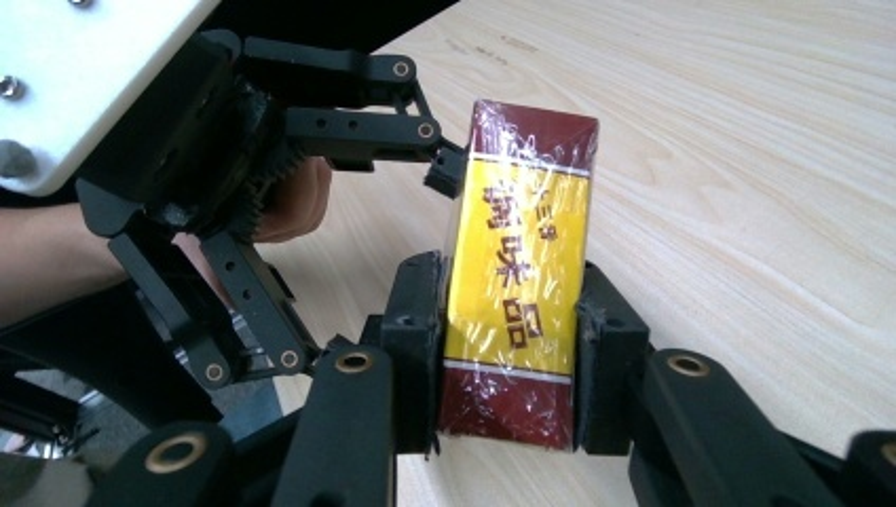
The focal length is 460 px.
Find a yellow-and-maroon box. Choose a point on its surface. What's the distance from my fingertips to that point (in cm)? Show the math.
Where the fingertips would meet: pixel (483, 280), depth ≈ 11.2 cm
Yellow-and-maroon box: pixel (518, 263), depth ≈ 8.5 cm
Forward = object depth - fingertip depth = 8.5 - 11.2 = -2.7 cm
Right of the fingertips ≈ 0.4 cm
Down from the fingertips ≈ -0.5 cm
Total distance = √(forward² + right² + down²) = √((-2.7)² + 0.4² + (-0.5)²) = 2.8 cm
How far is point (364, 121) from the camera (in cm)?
15.2
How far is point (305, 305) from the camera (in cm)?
28.5
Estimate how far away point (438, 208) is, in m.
0.299
